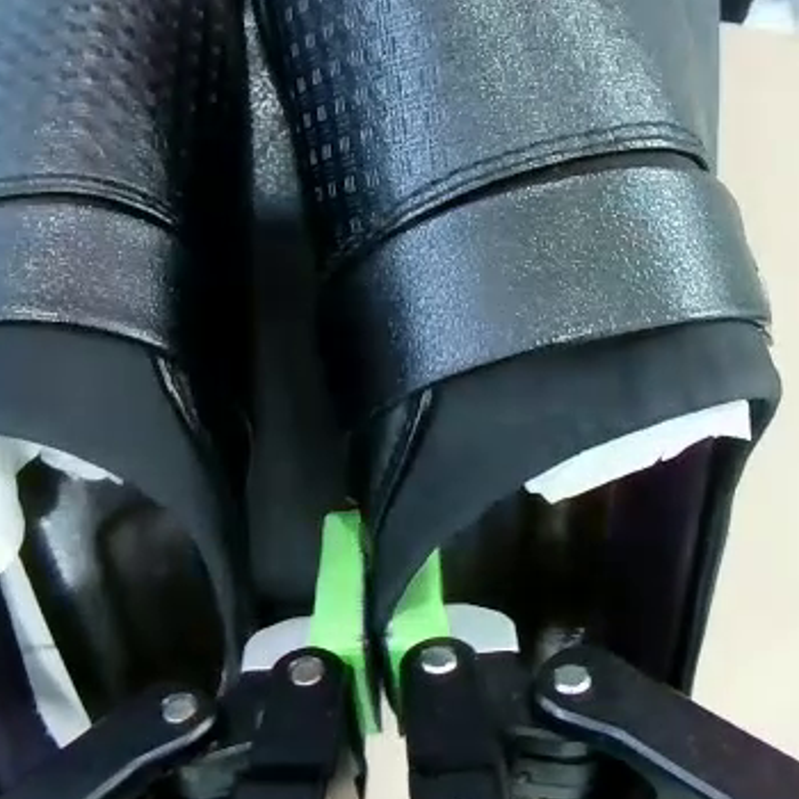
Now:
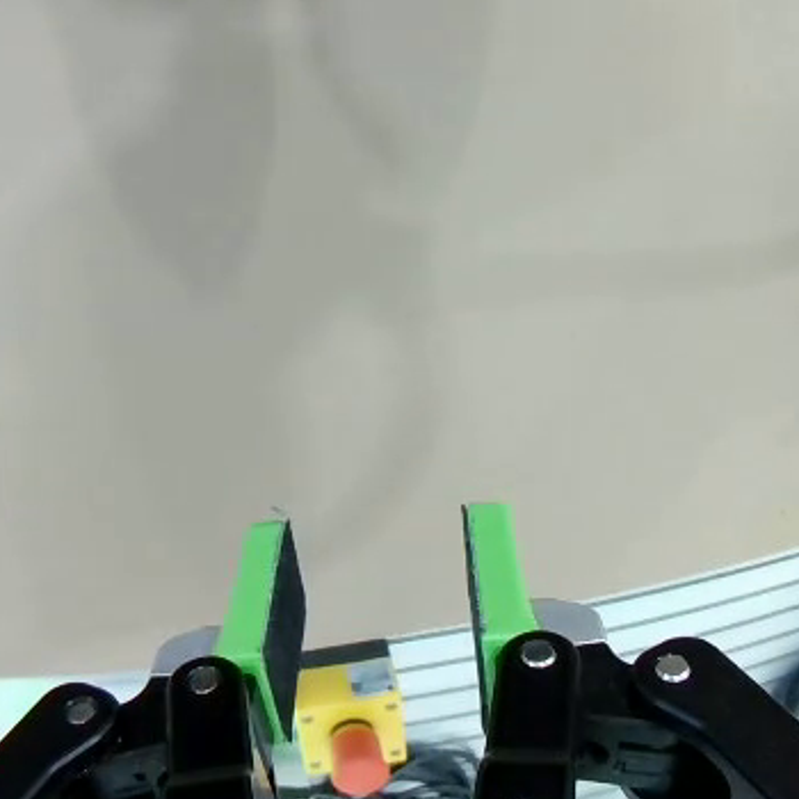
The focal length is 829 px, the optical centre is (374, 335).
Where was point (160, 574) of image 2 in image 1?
out of view
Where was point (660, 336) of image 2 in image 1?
out of view
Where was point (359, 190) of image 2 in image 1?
out of view
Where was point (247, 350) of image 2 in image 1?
out of view
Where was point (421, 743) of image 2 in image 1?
out of view
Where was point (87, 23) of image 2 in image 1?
hidden
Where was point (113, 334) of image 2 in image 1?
out of view
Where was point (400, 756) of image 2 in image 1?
out of view
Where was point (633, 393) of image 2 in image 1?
out of view
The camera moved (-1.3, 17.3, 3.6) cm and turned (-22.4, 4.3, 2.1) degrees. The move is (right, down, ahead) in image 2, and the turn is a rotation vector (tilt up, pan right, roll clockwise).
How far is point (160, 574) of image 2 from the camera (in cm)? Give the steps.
Match in image 1: out of view, so can't triangulate
Depth by eye ≈ 36.7 cm
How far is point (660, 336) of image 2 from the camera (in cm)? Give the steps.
Match in image 1: out of view, so can't triangulate
Depth by eye ≈ 36.9 cm
